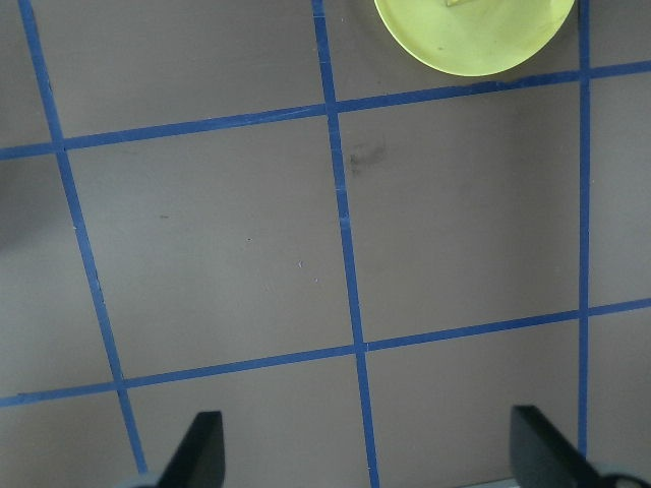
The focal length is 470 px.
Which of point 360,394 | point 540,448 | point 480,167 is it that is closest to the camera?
point 540,448

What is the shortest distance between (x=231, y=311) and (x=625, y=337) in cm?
41.6

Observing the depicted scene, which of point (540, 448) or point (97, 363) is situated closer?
point (540, 448)

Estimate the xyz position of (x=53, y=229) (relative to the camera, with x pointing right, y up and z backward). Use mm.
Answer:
(-253, 13, -430)

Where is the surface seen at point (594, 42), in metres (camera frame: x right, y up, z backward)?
(0.241, 0.184, -0.426)

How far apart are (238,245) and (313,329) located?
0.114 meters

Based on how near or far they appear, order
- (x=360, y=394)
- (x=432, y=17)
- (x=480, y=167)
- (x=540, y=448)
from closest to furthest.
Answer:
1. (x=540, y=448)
2. (x=432, y=17)
3. (x=480, y=167)
4. (x=360, y=394)

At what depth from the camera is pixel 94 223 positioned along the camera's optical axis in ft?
1.417

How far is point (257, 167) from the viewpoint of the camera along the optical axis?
1.413ft

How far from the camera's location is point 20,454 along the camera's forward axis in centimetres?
48.3

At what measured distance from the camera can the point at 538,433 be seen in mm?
126

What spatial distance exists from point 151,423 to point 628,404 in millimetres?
519

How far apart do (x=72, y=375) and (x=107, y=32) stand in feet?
1.067

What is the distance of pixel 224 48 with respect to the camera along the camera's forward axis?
404 mm

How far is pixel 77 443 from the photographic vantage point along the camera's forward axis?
1.590 ft

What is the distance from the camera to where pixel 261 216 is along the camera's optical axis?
442 mm

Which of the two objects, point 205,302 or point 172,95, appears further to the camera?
point 205,302

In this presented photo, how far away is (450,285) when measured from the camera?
47.2cm

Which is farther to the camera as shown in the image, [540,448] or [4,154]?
[4,154]

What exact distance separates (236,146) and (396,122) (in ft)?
0.482

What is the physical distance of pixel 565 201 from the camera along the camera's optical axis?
1.510ft

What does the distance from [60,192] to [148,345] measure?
6.48 inches

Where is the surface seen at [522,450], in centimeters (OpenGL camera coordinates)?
(5.6, -6.0, -13.6)
